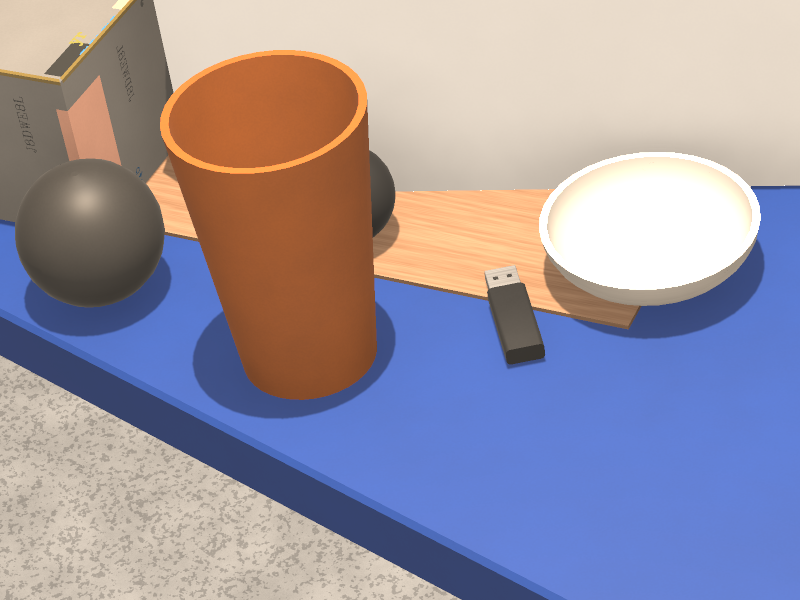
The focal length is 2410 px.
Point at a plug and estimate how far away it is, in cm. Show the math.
Location: (513, 316)
Edge pixels: (494, 320), (532, 309)
Size in pixels = sqrt((532 - 494)^2 + (320 - 309)^2) = 40 px
Actual size ≈ 1.5 cm
Distance from the camera = focal length * actual size / size in pixels = 2410 * 1.5 / 40 = 90.4 cm
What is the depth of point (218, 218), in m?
0.818
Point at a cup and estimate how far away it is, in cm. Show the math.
Location: (282, 215)
Edge pixels: (261, 52), (274, 395)
Size in pixels = sqrt((274 - 261)^2 + (395 - 52)^2) = 343 px
Actual size ≈ 12.5 cm
Distance from the camera = focal length * actual size / size in pixels = 2410 * 12.5 / 343 = 87.8 cm
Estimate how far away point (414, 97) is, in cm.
93.1
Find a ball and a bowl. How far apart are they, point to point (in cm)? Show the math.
Ball: pixel (89, 232), depth ≈ 89.3 cm
Bowl: pixel (650, 227), depth ≈ 91.9 cm
Gap in the image plane ≈ 21.0 cm
Depth gap = 91.9 - 89.3 = 2.6 cm
Total distance = sqrt(gap in the image plane^2 + depth gap^2) = sqrt(21.0^2 + 2.6^2) = 21.2 cm
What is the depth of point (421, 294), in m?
0.914
